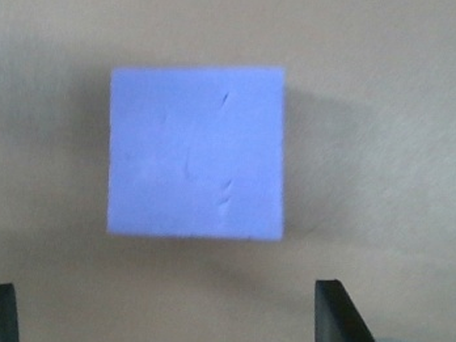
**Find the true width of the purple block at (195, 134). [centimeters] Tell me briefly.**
About 6.2 centimetres across.

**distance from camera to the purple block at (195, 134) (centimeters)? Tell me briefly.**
18.1 centimetres from the camera.

